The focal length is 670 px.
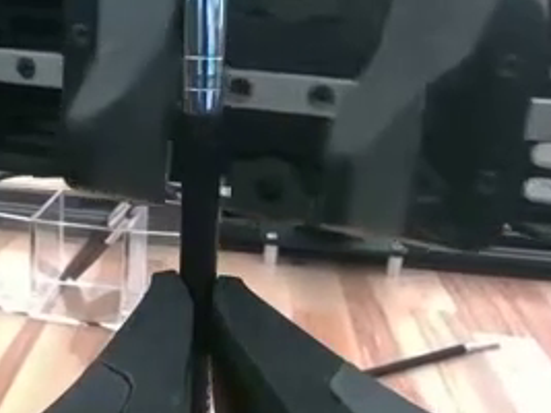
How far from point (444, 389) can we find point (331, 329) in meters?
0.09

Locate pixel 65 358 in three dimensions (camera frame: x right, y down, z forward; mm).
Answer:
(-137, 100, 424)

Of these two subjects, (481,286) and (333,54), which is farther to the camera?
(481,286)

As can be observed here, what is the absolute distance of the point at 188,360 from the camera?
0.08 meters

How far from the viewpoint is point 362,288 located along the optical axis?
1.901 feet

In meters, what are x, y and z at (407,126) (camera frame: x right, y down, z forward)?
(0.026, -0.016, 0.145)

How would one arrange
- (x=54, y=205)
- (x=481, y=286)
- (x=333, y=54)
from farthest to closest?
(x=481, y=286) > (x=54, y=205) > (x=333, y=54)

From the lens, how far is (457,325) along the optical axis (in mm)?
544

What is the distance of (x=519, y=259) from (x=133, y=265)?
0.35m

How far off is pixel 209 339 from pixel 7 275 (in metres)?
0.41

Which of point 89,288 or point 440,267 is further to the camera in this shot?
point 440,267

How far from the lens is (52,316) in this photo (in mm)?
464

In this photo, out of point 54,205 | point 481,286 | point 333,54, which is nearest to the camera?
point 333,54

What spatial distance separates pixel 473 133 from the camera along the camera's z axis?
6.13 inches

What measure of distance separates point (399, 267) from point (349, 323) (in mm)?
108

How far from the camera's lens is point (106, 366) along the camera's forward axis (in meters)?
0.07

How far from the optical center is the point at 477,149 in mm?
158

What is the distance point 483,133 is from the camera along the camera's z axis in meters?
0.16

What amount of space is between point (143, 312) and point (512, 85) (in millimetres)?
101

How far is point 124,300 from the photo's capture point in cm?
47.5

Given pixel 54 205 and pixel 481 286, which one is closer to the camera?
pixel 54 205

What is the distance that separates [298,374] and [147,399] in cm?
1.7

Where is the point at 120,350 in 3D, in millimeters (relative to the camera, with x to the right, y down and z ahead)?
(-18, 17, 77)
